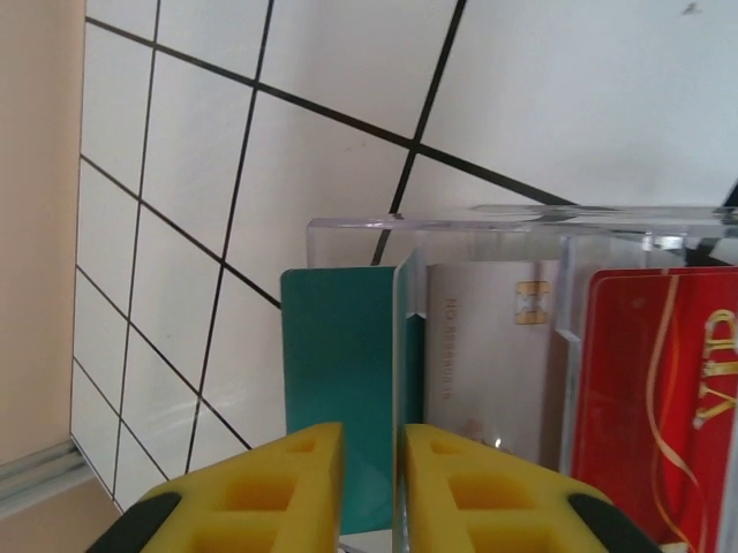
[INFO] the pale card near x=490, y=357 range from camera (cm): 11.3
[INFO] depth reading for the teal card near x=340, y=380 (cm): 12.1
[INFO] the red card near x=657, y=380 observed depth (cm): 10.0
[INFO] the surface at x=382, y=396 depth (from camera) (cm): 11.9
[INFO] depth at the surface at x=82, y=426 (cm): 45.2
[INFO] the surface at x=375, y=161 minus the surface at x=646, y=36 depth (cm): 6.2
